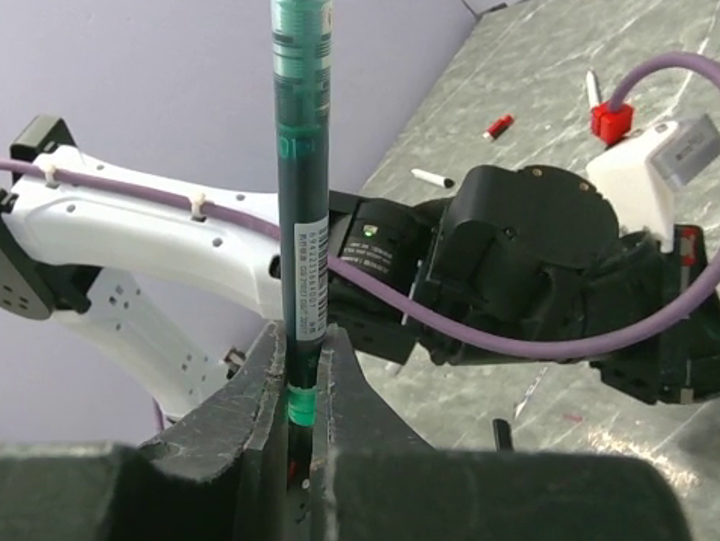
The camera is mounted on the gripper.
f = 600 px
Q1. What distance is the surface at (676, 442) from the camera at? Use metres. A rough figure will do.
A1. ~0.40 m

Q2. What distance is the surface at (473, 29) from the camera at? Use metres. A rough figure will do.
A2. ~1.08 m

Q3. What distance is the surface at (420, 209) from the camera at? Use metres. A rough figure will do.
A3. ~0.34 m

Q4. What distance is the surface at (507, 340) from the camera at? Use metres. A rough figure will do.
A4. ~0.28 m

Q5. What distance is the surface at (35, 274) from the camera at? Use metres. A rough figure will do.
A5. ~0.37 m

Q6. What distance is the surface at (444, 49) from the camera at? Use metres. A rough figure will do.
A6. ~1.05 m

